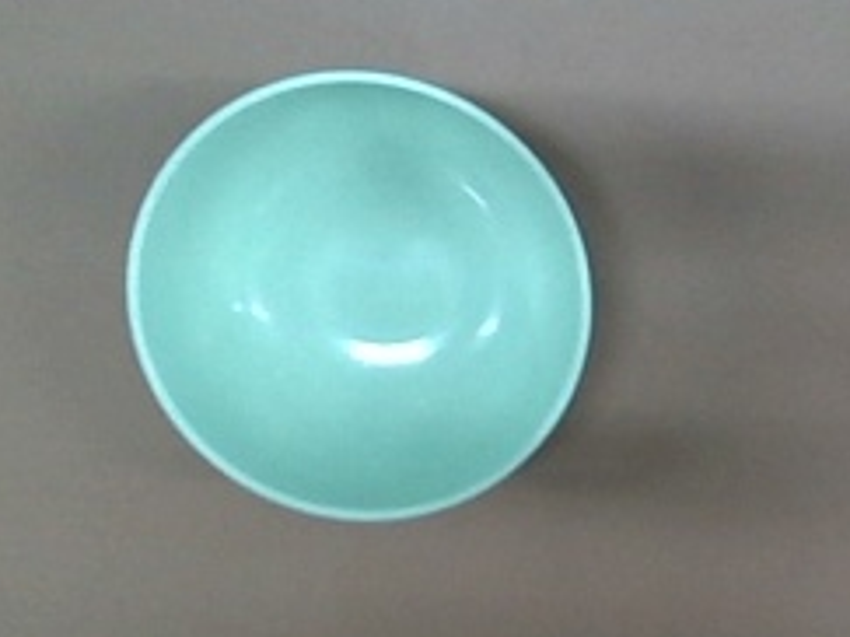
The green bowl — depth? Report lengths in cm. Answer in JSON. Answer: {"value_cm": 43.5}
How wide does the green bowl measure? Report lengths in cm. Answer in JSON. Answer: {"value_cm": 13.5}
